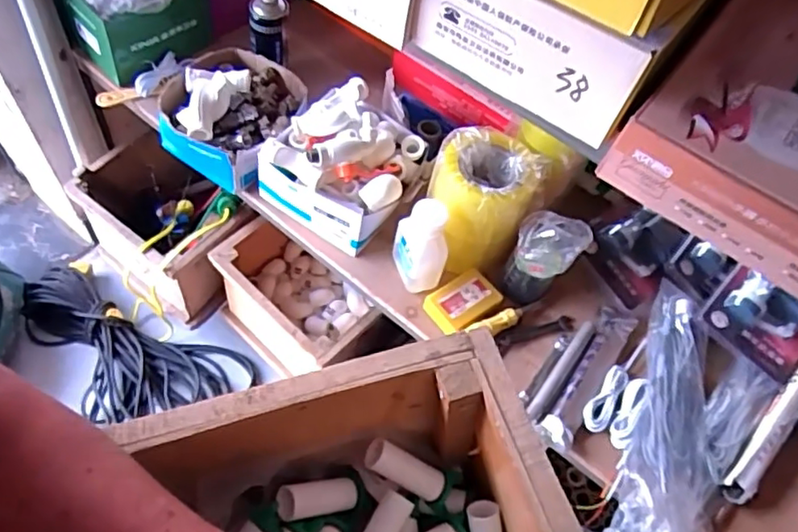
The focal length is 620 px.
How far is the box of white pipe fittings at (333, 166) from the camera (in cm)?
92.6
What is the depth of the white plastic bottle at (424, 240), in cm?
85.4
